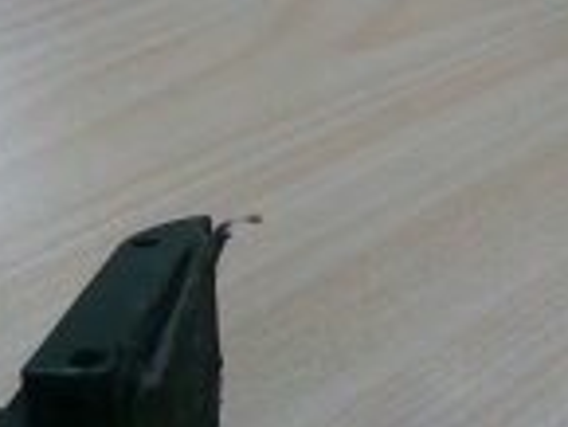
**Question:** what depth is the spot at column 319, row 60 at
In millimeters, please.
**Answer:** 200

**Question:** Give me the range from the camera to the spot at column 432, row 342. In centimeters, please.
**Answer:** 14.2

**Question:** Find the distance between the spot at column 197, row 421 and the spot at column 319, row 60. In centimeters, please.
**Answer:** 12.6

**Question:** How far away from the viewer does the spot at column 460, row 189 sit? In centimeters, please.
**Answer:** 16.7

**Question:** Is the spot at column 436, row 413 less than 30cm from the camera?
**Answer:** yes

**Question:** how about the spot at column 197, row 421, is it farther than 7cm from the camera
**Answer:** yes

